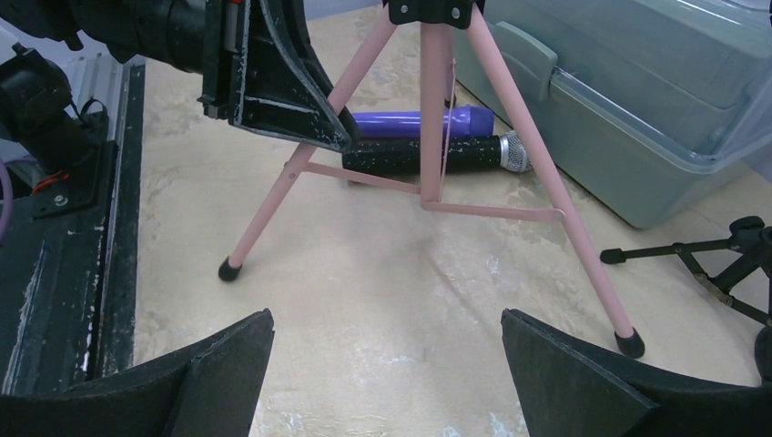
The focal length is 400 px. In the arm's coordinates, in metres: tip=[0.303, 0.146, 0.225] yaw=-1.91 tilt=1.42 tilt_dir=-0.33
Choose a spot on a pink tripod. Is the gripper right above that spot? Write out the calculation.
Pink tripod: at (435, 32)
Going straight down, the gripper lands: below the image
Gap right in the image ≈ 0.035 m
Gap up in the image ≈ 0.194 m
Image right, in the arm's axes = (cos(yaw), sin(yaw)) = (cos(-1.91), sin(-1.91)) = (-0.333, -0.943)
Image up, in the arm's axes = (-sin(yaw), cos(yaw)) = (0.943, -0.333)
Move = gap right × image right + gap up × image up = 0.035 × (-0.333, -0.943) + 0.194 × (0.943, -0.333) = (0.171, -0.098) m
Goal = tip + move = (0.303, 0.146) + (0.171, -0.098) = (0.474, 0.048) m
Length of the move = √(0.171² + (-0.098)²) = 0.197 m
Lined up (within 0.02 m)? 0.197 ≥ 0.02, so no
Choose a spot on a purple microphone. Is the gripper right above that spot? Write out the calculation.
Purple microphone: at (381, 125)
Going straight down, the gripper lands: below the image
Gap right in the image ≈ -0.015 m
Gap up in the image ≈ 0.354 m
Image right, in the arm's axes = (cos(yaw), sin(yaw)) = (cos(-1.91), sin(-1.91)) = (-0.333, -0.943)
Image up, in the arm's axes = (-sin(yaw), cos(yaw)) = (0.943, -0.333)
Move = gap right × image right + gap up × image up = -0.015 × (-0.333, -0.943) + 0.354 × (0.943, -0.333) = (0.339, -0.104) m
Goal = tip + move = (0.303, 0.146) + (0.339, -0.104) = (0.642, 0.042) m
Length of the move = √(0.339² + (-0.104)²) = 0.355 m
Lined up (within 0.02 m)? 0.355 ≥ 0.02, so no
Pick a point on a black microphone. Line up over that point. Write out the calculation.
Black microphone: at (387, 157)
Going straight down, the gripper lands: below the image
Gap right in the image ≈ -0.009 m
Gap up in the image ≈ 0.289 m
Image right, in the arm's axes = (cos(yaw), sin(yaw)) = (cos(-1.91), sin(-1.91)) = (-0.333, -0.943)
Image up, in the arm's axes = (-sin(yaw), cos(yaw)) = (0.943, -0.333)
Move = gap right × image right + gap up × image up = -0.009 × (-0.333, -0.943) + 0.289 × (0.943, -0.333) = (0.276, -0.088) m
Goal = tip + move = (0.303, 0.146) + (0.276, -0.088) = (0.579, 0.058) m
Length of the move = √(0.276² + (-0.088)²) = 0.290 m
Lined up before the move (within 0.02 m)? 0.290 ≥ 0.02, so no
